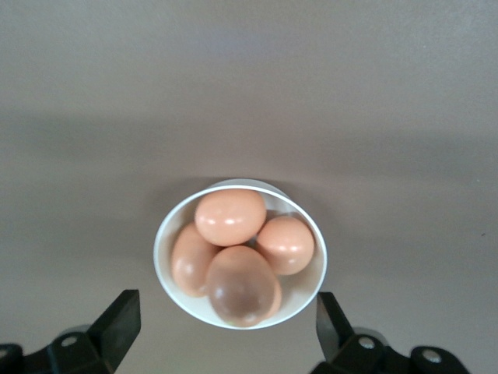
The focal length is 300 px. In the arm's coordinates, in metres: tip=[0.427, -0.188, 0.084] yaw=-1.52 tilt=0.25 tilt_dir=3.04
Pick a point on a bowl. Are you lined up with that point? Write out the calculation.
Bowl: pixel (301, 286)
Where the gripper would land: (235, 263)
Offset right in the image: about 0.047 m
Offset up in the image: about -0.039 m
Image right, in the arm's axes = (cos(yaw), sin(yaw)) = (cos(-1.52), sin(-1.52)) = (0.051, -0.999)
Image up, in the arm's axes = (-sin(yaw), cos(yaw)) = (0.999, 0.051)
Move = offset right * image right + offset up * image up = 0.047 * (0.051, -0.999) + (-0.039) * (0.999, 0.051) = (-0.037, -0.049) m
Goal = tip + move = (0.427, -0.188) + (-0.037, -0.049) = (0.390, -0.237) m
Distance to move = sqrt((-0.037)^2 + (-0.049)^2) = 0.061 m
Lined up (within 0.02 m)? 0.061 >= 0.02, so no
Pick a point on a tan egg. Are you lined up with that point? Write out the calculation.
Tan egg: pixel (230, 216)
Where the gripper would land: (235, 263)
Offset right in the image: about -0.004 m
Offset up in the image: about 0.025 m
Image right, in the arm's axes = (cos(yaw), sin(yaw)) = (cos(-1.52), sin(-1.52)) = (0.051, -0.999)
Image up, in the arm's axes = (-sin(yaw), cos(yaw)) = (0.999, 0.051)
Move = offset right * image right + offset up * image up = -0.004 * (0.051, -0.999) + 0.025 * (0.999, 0.051) = (0.025, 0.005) m
Goal = tip + move = (0.427, -0.188) + (0.025, 0.005) = (0.452, -0.183) m
Distance to move = sqrt(0.025^2 + 0.005^2) = 0.025 m
Lined up (within 0.02 m)? 0.025 >= 0.02, so no
